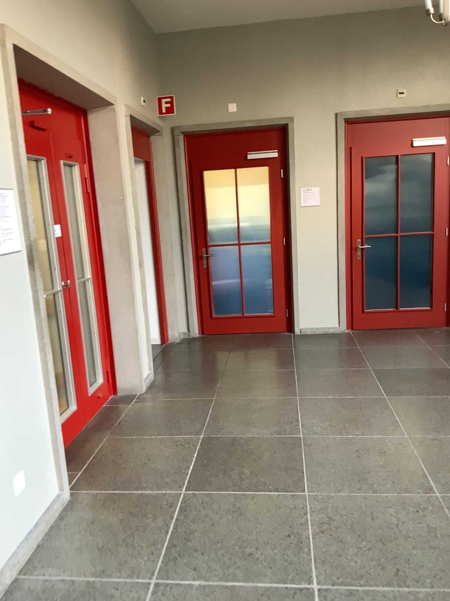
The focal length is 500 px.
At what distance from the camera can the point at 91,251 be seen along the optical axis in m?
4.05

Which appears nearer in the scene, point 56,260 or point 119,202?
point 56,260

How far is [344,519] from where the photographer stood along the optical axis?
97.8 inches

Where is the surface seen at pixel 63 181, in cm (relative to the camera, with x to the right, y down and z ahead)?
(-115, -83, 353)

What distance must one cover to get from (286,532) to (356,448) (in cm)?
94

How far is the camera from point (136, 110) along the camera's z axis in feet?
15.2

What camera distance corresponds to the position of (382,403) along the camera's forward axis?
12.5 ft

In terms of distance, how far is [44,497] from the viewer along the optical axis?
2.62 metres

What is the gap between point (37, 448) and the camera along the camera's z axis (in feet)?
8.37

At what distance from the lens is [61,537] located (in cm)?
247

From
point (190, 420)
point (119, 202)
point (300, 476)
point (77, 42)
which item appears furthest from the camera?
point (119, 202)

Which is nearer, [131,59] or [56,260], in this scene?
[56,260]

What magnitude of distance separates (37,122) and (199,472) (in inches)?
95.5

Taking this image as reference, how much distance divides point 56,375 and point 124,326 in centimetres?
96

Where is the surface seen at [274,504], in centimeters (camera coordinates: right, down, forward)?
(26, 109, 264)

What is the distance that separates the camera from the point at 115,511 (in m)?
2.65

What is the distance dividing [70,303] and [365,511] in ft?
7.79

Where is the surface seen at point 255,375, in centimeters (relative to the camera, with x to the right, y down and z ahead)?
(27, 71, 460)

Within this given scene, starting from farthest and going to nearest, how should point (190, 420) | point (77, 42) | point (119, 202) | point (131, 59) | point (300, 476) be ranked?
point (131, 59) > point (119, 202) > point (190, 420) > point (77, 42) > point (300, 476)

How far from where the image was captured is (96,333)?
4.08 meters

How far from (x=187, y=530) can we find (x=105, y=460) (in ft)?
3.10

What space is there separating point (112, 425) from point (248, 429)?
40.3 inches

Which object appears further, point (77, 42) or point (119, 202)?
point (119, 202)
